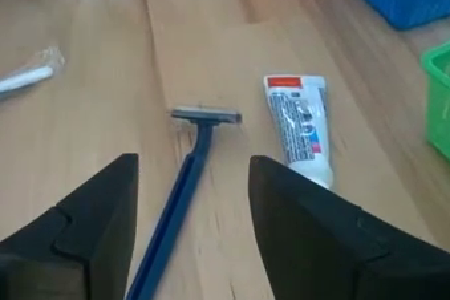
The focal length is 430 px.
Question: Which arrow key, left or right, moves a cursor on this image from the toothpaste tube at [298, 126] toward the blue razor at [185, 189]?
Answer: Left.

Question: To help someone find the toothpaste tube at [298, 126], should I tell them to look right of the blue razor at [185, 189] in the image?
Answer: Yes.

